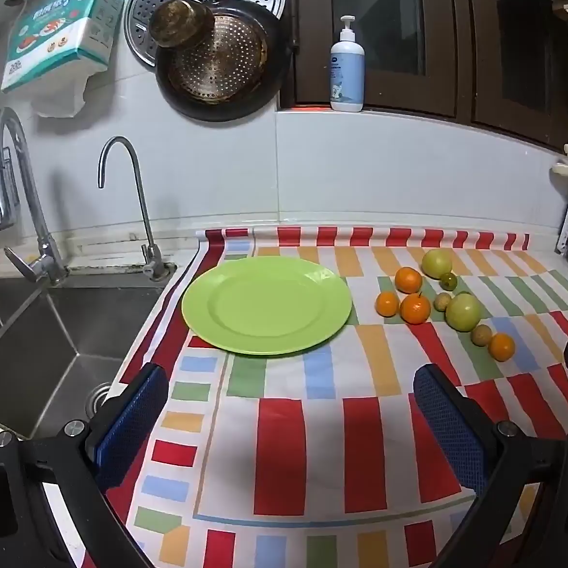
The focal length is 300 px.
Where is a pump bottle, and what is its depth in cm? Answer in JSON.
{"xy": [348, 72], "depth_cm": 41.0}
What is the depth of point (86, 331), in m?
0.545
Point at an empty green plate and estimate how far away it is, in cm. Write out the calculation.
Pixel: (266, 307)
Edges: (181, 306), (352, 306)
Span in pixels = 352 - 181 = 171 px
True span: about 21.8 cm
Depth = focal length * true span / span in pixels = 300 * 21.8 / 171 = 38.2 cm
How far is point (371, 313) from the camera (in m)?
0.384
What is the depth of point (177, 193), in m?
0.525
